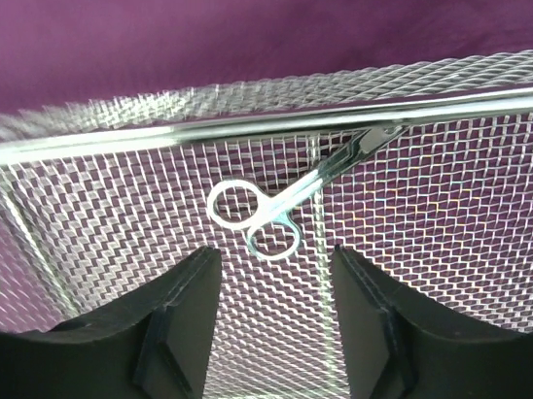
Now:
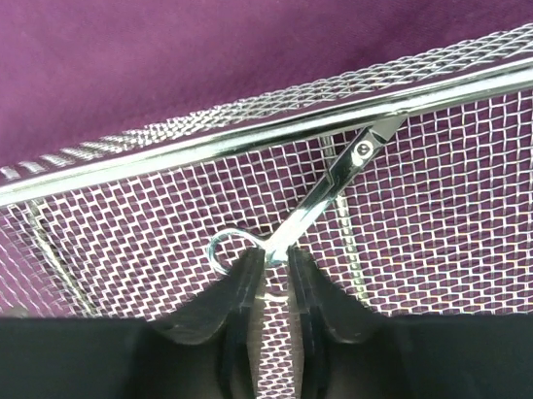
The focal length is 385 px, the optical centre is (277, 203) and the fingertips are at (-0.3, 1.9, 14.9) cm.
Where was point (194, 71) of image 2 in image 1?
[194, 48]
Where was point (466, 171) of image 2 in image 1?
[441, 182]
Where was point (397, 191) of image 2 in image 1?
[379, 193]
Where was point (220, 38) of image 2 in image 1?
[224, 19]
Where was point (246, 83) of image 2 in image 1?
[245, 68]
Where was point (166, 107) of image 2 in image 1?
[162, 80]
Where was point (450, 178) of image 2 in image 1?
[427, 186]
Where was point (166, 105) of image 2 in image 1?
[162, 78]
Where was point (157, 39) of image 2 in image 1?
[160, 11]
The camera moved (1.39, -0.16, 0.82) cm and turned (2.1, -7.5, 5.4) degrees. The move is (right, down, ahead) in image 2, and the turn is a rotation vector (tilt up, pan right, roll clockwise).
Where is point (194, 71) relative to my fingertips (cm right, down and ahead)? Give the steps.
Same point in image 1: (194, 48)
Lens distortion: small
Corrected for the turn = (194, 48) rotated by (-2.1, 7.5, -5.4) degrees = (233, 73)
Disparity in x = 233 − 194 = 39 px
Pixels from centre = 233 − 277 = -44 px
Depth = (focal length × move right − pixels from centre × move ahead) / disparity = (385 × 1.39 − (-44) × 0.82) / 39 = (535.15 − (-36.08)) / 39 = 571.23 / 39 = 14.6 cm
Right of the camera = (x − centre x) × depth / focal length = (194 − 277) × 14.6 / 385 = -3.1 cm
Down from the camera = (y − centre y) × depth / focal length = (71 − 203) × 14.6 / 385 = -5.0 cm
From the fingertips = (right, down, depth) − fingertips = (-3.1, -5.0, 14.6) − (-0.3, 1.9, 14.9) = (-2.8, -6.9, -0.3) cm
Between the fingers? no
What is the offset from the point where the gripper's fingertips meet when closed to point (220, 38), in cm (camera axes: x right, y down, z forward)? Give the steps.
Same point in image 1: (224, 19)
Lens distortion: small
Corrected for the turn = (224, 19) rotated by (-2.1, 7.5, -5.4) degrees = (259, 41)
Disparity in x = 259 − 220 = 39 px
Pixels from centre = 259 − 277 = -18 px
Depth = (focal length × move right − pixels from centre × move ahead) / disparity = (385 × 1.39 − (-18) × 0.82) / 39 = (535.15 − (-14.76)) / 39 = 549.91 / 39 = 14.1 cm
Right of the camera = (x − centre x) × depth / focal length = (220 − 277) × 14.1 / 385 = -2.1 cm
Down from the camera = (y − centre y) × depth / focal length = (38 − 203) × 14.1 / 385 = -6.0 cm
From the fingertips = (right, down, depth) − fingertips = (-2.1, -6.0, 14.1) − (-0.3, 1.9, 14.9) = (-1.8, -7.9, -0.8) cm
Between the fingers? no
